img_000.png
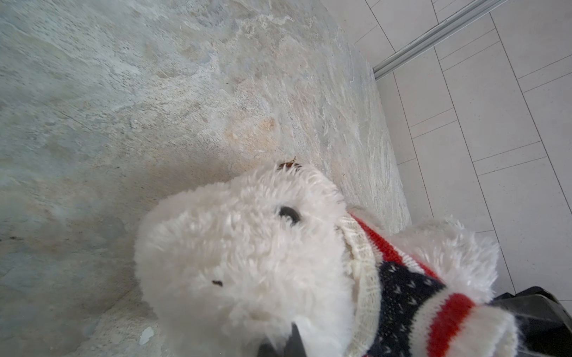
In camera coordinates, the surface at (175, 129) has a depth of 19.9 centimetres.
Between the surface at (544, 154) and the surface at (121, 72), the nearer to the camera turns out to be the surface at (121, 72).
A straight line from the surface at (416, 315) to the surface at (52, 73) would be 24.4 centimetres long.
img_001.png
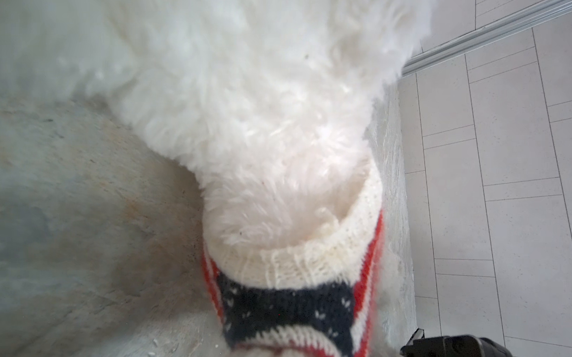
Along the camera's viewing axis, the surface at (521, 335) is 52.1 centimetres out.
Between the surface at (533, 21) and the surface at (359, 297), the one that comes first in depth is the surface at (359, 297).
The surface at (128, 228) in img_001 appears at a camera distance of 10.7 centimetres.
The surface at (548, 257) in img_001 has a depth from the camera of 52.7 centimetres.
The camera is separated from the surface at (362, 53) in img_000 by 79.9 centimetres.
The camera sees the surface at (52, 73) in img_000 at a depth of 14.9 centimetres.
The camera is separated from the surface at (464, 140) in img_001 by 67.3 centimetres.
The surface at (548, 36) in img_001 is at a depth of 62.2 centimetres.
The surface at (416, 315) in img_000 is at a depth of 11.1 centimetres.
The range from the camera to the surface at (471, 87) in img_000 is 69.8 centimetres.
